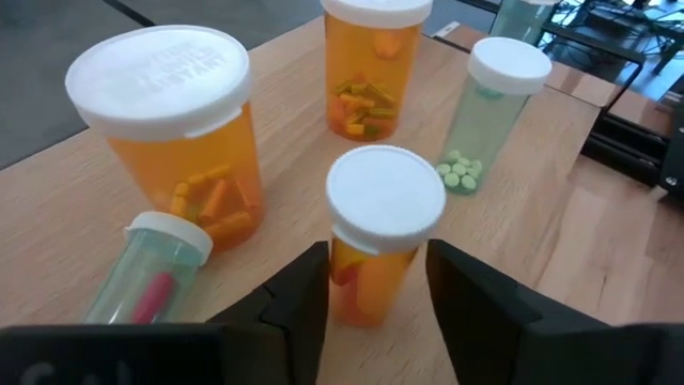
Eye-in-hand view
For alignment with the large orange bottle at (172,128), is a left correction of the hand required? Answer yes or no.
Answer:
Yes
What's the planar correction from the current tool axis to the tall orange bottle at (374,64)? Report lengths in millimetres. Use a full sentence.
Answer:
The in-plane displacement from the gripper axis to the tall orange bottle at (374,64) amounts to 2 mm right and 57 mm up.
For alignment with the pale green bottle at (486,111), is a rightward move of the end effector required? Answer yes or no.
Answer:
Yes
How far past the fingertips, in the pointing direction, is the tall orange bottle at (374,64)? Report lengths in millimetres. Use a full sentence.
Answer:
The approach-axis offset between the TCP and the tall orange bottle at (374,64) is 55 mm.
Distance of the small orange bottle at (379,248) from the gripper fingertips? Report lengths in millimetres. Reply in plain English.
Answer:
Straight-line range from the fingertips to the small orange bottle at (379,248): 38 mm.
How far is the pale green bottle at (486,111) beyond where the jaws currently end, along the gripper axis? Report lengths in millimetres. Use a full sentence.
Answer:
The fingertips would come level with the pale green bottle at (486,111) after a forward move of 31 mm.
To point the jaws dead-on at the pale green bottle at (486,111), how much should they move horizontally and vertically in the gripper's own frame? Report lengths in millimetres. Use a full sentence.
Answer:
The sideways and vertical offset from the gripper's axis to the pale green bottle at (486,111) is 41 mm right and 41 mm up.
